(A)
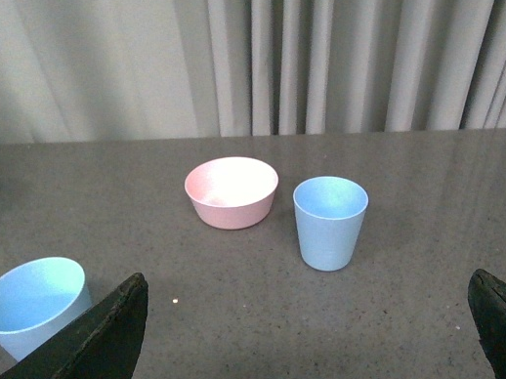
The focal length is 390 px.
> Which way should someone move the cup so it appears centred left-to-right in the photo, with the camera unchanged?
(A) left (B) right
A
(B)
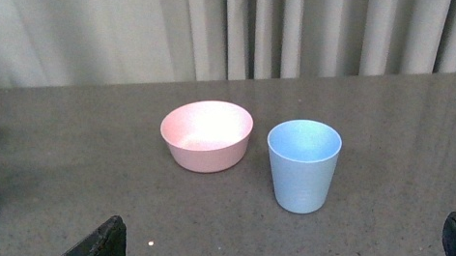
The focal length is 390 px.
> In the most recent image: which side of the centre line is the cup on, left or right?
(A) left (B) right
B
